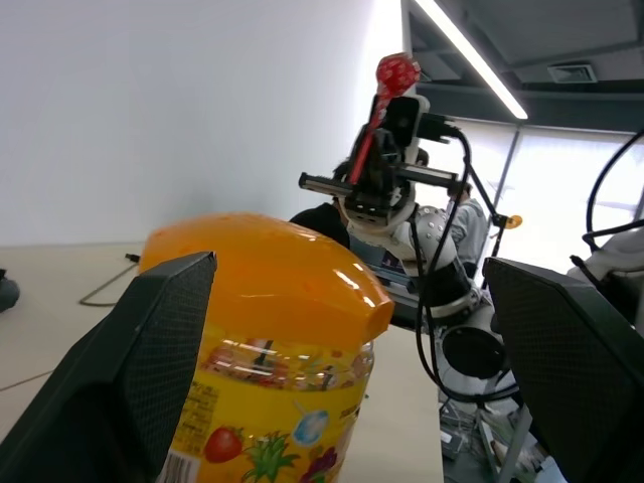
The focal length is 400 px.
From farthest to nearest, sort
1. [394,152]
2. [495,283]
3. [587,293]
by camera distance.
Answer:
1. [394,152]
2. [495,283]
3. [587,293]

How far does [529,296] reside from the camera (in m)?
0.081

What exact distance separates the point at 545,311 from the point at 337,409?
0.423ft

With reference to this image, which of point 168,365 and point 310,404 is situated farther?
point 310,404

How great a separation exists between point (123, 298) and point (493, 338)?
40.1 cm

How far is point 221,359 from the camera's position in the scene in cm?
16.7

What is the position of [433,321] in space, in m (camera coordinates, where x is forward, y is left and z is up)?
(0.436, -0.126, -0.086)

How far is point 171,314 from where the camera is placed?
7.3 cm

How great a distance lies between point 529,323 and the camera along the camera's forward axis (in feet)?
0.266

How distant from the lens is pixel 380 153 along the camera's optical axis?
0.962ft

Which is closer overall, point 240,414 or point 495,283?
point 495,283

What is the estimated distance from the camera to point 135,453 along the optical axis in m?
0.063

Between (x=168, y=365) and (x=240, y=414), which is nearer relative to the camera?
(x=168, y=365)

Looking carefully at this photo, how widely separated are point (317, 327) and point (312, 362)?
0.016 meters

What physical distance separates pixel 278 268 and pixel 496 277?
0.098 m

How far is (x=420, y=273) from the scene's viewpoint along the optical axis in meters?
0.403

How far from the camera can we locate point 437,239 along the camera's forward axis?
0.388 m

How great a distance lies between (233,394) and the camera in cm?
16.7

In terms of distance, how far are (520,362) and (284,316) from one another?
0.100 metres

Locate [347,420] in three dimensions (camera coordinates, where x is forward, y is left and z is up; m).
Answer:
(0.192, -0.014, -0.086)

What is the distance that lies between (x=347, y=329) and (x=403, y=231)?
21.9 centimetres

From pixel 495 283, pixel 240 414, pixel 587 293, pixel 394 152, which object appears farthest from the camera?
pixel 394 152

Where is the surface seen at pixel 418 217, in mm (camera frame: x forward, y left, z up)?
(382, -96, 25)
